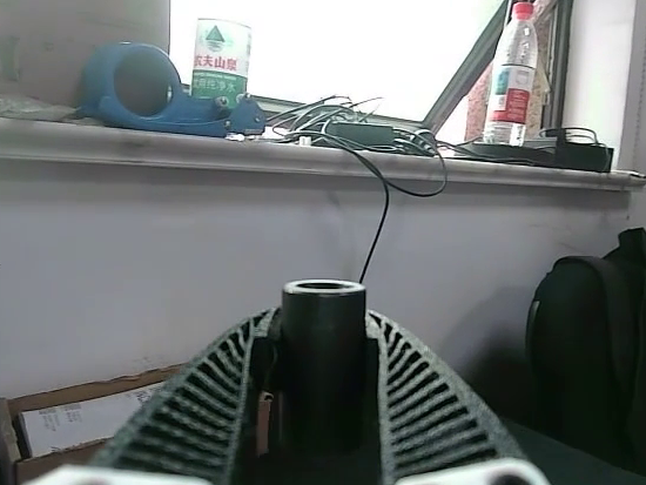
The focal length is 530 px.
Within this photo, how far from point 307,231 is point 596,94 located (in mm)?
801

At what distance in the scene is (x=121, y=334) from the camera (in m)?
0.492

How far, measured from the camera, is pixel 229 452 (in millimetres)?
88

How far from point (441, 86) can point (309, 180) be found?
1.424 feet

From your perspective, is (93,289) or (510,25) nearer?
(93,289)

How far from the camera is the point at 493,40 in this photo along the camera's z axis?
3.123ft

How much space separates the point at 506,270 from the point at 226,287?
49.5 cm

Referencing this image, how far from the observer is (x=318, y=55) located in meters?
0.755

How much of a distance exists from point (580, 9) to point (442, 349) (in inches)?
31.31

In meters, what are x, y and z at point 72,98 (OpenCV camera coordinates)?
(-0.214, -0.123, 0.461)

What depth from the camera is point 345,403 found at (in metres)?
0.124

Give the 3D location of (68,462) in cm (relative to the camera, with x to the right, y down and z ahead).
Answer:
(-16.8, 14.5, 36.0)

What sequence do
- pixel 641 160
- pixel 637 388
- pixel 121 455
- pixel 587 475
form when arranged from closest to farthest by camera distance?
1. pixel 121 455
2. pixel 587 475
3. pixel 637 388
4. pixel 641 160

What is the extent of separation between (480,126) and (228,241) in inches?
24.00

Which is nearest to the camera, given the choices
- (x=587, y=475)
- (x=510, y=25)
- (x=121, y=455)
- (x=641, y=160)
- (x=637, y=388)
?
(x=121, y=455)

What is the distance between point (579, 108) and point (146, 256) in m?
0.969

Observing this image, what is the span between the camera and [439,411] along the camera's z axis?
0.096 m

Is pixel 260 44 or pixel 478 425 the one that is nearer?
pixel 478 425

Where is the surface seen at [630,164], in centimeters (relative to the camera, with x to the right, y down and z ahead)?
(62.1, -15.7, 107.2)

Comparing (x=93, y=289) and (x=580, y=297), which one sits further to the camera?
(x=580, y=297)

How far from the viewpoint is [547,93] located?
1109 mm

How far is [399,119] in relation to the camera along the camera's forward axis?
0.858m

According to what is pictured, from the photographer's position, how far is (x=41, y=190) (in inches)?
17.43
